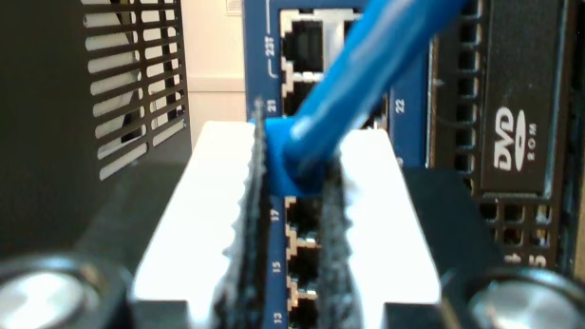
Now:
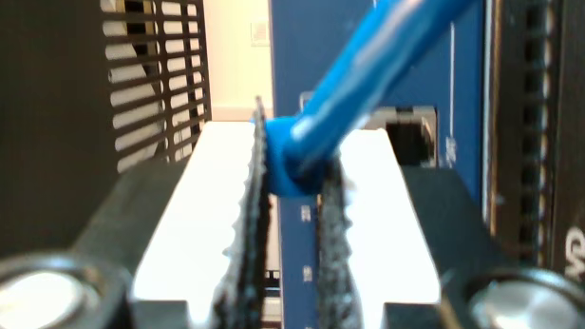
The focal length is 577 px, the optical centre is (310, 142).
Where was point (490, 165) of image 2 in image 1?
[433, 53]
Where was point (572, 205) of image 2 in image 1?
[501, 86]
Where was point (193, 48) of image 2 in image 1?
[167, 3]
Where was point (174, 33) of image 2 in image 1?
out of view
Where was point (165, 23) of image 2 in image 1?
out of view
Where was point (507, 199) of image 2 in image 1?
[447, 82]
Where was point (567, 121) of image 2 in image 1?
[498, 10]
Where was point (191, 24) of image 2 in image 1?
out of view
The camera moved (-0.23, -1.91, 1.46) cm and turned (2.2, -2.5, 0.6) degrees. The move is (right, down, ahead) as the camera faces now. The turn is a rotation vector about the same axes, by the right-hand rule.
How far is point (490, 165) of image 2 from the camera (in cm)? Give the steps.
In image 1: (433, 53)
Lens distortion: small
With the camera's turn undone = (433, 53) rotated by (-2.2, 2.5, -0.6) degrees = (458, 73)
Parallax in y = 73 − 165 = -92 px
Pixels from centre = 73 − 142 = -69 px
Depth = (focal length × move down − pixels from centre × move ahead) ÷ parallax = (577 × (-1.91) − (-69) × 1.46) ÷ (-92) = (-1102.07 − (-100.74)) ÷ (-92) = -1001.33 ÷ (-92) = 10.9 cm
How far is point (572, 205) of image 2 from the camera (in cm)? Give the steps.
In image 1: (501, 86)
Lens distortion: small
With the camera's turn undone = (501, 86) rotated by (-2.2, 2.5, -0.6) degrees = (528, 105)
Parallax in y = 105 − 205 = -100 px
Pixels from centre = 105 − 142 = -37 px
Depth = (focal length × move down − pixels from centre × move ahead) ÷ parallax = (577 × (-1.91) − (-37) × 1.46) ÷ (-100) = (-1102.07 − (-54.02)) ÷ (-100) = -1048.05 ÷ (-100) = 10.5 cm
